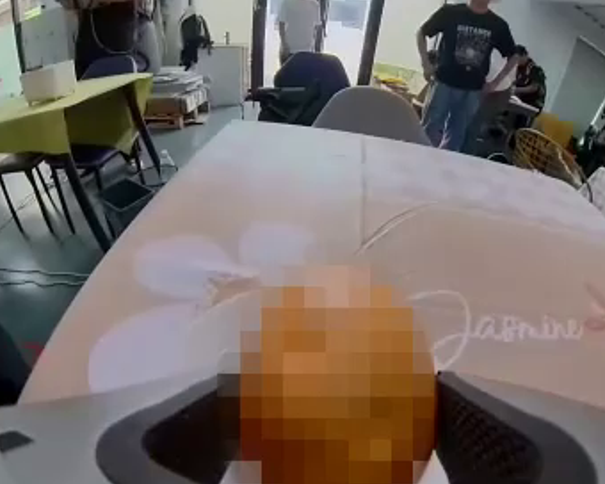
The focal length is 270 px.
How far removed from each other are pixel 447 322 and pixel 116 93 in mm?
1537

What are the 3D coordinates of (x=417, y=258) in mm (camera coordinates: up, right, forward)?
(-14, 95, 209)

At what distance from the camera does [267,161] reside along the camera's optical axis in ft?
1.064

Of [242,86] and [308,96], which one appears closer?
[308,96]

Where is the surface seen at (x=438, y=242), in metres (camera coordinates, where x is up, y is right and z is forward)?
(-0.001, 0.125, 0.227)

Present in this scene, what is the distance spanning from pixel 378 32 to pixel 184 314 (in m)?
4.282

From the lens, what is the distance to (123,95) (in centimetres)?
111.4

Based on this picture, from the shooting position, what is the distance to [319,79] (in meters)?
1.336

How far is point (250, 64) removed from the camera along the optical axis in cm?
337.2

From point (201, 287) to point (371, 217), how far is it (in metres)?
0.160

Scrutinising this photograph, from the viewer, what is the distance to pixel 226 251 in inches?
8.03

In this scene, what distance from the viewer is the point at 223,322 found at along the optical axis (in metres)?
0.157

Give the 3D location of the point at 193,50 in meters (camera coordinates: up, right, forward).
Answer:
(2.299, -1.393, 2.826)

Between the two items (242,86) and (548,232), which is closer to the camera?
(548,232)

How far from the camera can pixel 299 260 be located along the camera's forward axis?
0.202 meters

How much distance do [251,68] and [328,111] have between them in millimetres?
3498

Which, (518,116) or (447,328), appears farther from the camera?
(518,116)

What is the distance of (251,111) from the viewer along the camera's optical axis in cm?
320.8

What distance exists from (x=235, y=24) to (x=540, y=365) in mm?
4343

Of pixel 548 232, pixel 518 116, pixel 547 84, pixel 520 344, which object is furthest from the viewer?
pixel 547 84

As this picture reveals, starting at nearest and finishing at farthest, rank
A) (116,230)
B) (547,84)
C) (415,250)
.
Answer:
1. (415,250)
2. (116,230)
3. (547,84)

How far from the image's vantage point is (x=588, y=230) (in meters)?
0.270

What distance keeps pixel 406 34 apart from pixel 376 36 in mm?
452
